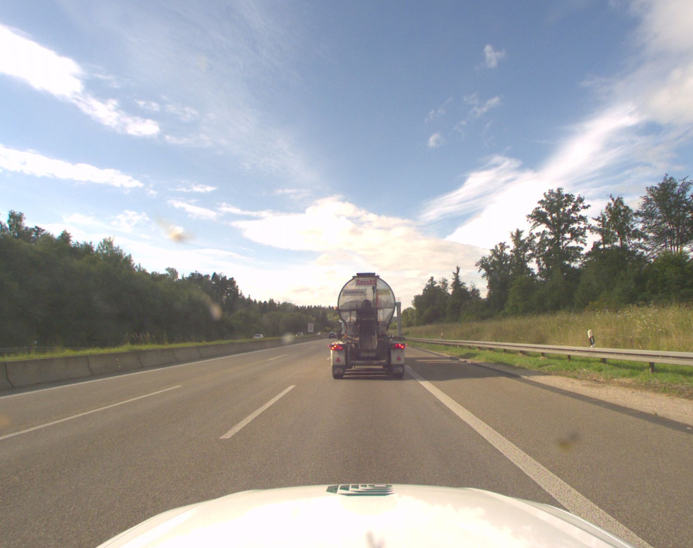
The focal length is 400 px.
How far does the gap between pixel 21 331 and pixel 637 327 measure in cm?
4916

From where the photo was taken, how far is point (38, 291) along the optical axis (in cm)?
4000

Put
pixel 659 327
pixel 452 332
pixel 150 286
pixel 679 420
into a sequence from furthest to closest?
1. pixel 150 286
2. pixel 452 332
3. pixel 659 327
4. pixel 679 420

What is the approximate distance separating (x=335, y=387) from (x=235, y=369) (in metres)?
7.89

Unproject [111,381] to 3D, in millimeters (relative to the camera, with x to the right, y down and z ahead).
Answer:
(-7763, 3543, 13089)

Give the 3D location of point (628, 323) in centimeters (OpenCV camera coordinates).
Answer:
(1280, 224, 1789)

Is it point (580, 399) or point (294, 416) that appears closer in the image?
point (294, 416)

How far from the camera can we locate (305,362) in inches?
827

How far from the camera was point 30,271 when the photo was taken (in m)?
39.1

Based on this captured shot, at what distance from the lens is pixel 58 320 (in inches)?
1673

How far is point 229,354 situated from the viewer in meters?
30.3

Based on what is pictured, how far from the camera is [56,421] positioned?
277 inches

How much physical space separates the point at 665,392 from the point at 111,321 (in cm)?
5978

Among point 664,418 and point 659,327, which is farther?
point 659,327

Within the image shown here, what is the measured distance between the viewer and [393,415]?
23.1ft

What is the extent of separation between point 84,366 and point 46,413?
832 cm

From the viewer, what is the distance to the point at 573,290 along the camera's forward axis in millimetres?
71711

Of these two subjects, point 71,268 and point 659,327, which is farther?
point 71,268

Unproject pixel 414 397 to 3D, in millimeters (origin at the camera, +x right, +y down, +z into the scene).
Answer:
(1550, 2815, 8955)

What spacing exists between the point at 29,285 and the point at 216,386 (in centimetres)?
3700

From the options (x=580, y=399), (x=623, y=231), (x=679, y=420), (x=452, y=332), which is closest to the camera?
(x=679, y=420)

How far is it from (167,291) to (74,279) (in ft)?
68.1

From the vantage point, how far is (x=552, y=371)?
44.0 feet
